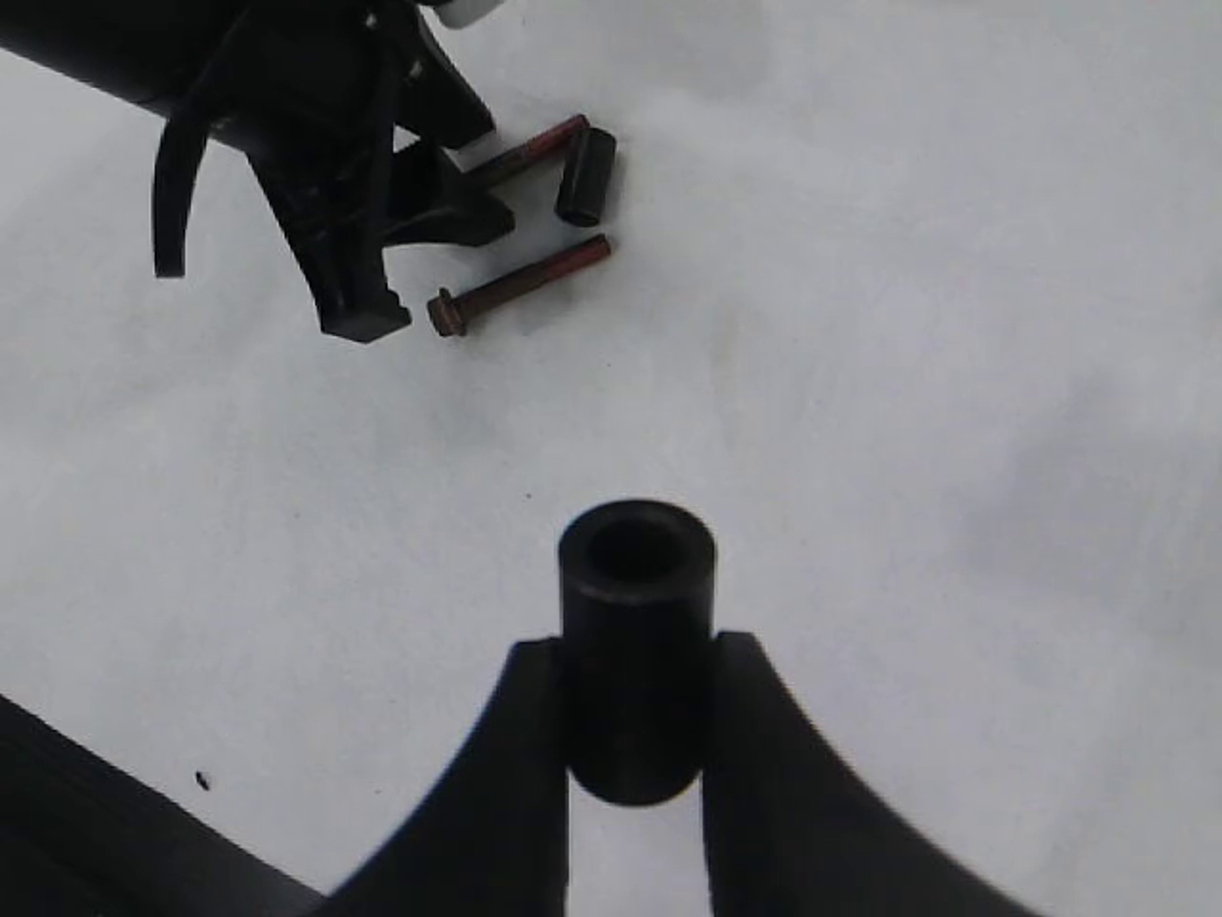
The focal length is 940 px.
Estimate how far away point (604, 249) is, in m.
0.357
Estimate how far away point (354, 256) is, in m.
0.258
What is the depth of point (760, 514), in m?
0.337
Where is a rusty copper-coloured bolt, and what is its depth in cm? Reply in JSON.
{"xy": [451, 314], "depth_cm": 36.0}
